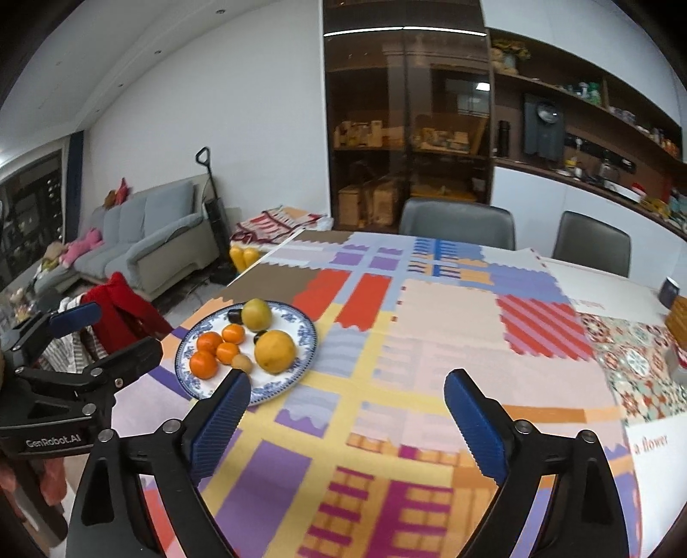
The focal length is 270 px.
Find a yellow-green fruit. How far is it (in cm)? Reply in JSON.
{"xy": [275, 349], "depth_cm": 31.0}
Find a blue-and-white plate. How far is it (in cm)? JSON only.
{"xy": [287, 318], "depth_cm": 42.1}
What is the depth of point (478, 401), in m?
0.08
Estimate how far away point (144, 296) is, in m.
1.58
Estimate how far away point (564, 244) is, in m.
0.72
